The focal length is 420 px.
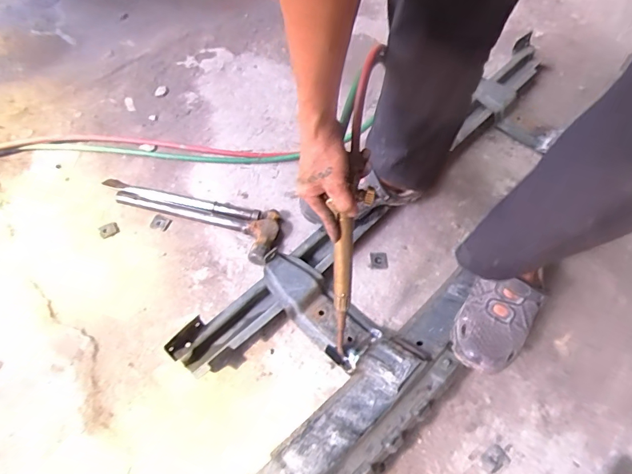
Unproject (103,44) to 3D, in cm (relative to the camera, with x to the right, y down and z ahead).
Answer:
(-56.2, -51.1, 111.9)

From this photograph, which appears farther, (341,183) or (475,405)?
(475,405)

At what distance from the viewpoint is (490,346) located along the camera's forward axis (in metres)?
0.647

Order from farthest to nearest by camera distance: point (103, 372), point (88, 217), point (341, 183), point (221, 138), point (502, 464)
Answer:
1. point (221, 138)
2. point (88, 217)
3. point (103, 372)
4. point (502, 464)
5. point (341, 183)

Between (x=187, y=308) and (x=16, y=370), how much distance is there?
29.2cm

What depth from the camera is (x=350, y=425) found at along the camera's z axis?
616 mm

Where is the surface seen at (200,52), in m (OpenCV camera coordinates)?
(-0.311, -0.500, 1.142)

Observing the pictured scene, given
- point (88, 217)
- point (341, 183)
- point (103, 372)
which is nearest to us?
point (341, 183)

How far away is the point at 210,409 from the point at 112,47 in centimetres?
95.7

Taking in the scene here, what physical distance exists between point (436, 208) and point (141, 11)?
3.320 ft

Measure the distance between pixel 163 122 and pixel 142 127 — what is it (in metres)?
0.051

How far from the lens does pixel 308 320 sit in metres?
0.766

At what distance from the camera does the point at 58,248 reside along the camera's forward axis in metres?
0.841

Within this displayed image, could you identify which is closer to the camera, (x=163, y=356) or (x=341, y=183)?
(x=341, y=183)

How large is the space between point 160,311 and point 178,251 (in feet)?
0.413

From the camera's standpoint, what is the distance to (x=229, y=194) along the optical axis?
0.917 metres

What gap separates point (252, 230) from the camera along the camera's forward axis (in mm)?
845

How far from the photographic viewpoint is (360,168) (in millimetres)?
537

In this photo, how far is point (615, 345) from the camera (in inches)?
30.23

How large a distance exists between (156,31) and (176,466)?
1.090 meters

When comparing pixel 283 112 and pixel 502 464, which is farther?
pixel 283 112

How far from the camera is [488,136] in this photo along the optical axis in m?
0.999

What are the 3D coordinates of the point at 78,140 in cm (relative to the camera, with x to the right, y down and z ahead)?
(-55.9, -22.6, 99.3)
